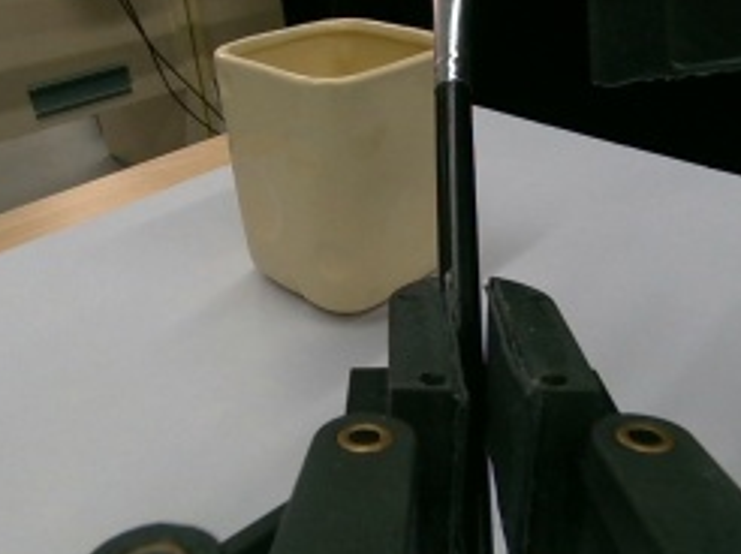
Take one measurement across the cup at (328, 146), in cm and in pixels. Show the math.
Actual size: about 13.5 cm
Opposite edges: (323, 23), (335, 311)
Apparent size = sqrt((335 - 323)^2 + (311 - 23)^2) = 288 px
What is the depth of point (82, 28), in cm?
128.2
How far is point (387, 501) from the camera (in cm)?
6.2
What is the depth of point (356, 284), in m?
0.280
